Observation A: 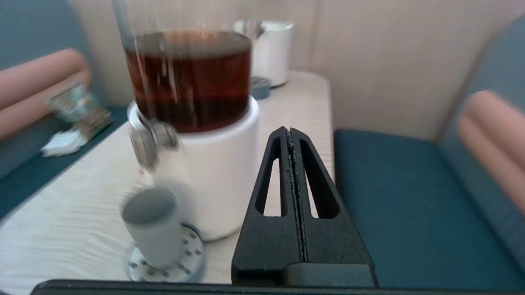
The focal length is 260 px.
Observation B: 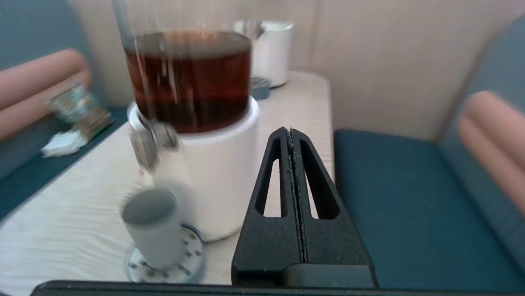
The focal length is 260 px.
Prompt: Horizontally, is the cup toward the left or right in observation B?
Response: left

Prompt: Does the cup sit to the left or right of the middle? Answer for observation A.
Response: left

